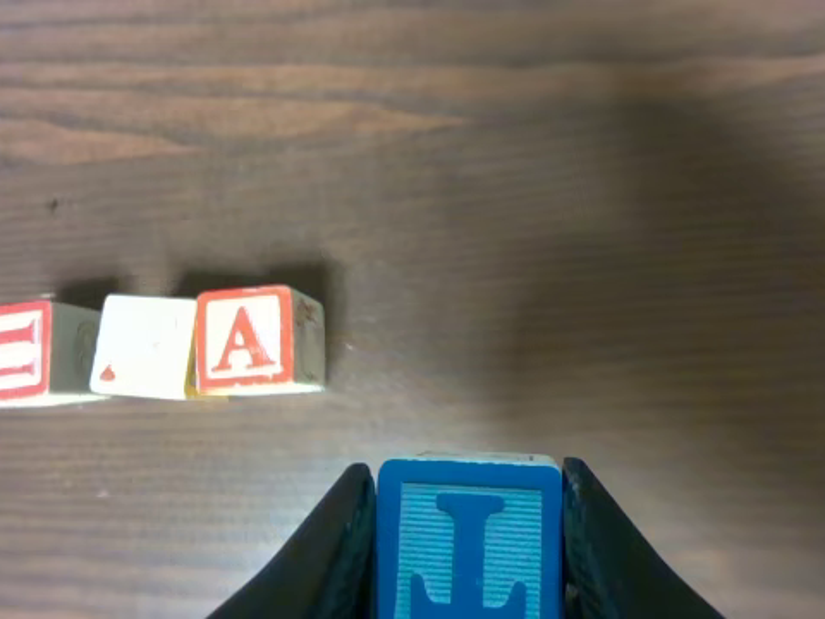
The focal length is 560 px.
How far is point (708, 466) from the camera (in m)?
0.17
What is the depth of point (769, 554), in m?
0.17
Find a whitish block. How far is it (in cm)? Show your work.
Position in the image: (258, 324)
Edge pixels: (198, 340), (323, 340)
Apparent span = 323 - 198 = 125 px
Actual span: about 3.8 cm
Depth = focal length * actual span / apparent span = 560 * 3.8 / 125 = 17.0 cm
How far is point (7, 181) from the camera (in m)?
0.22
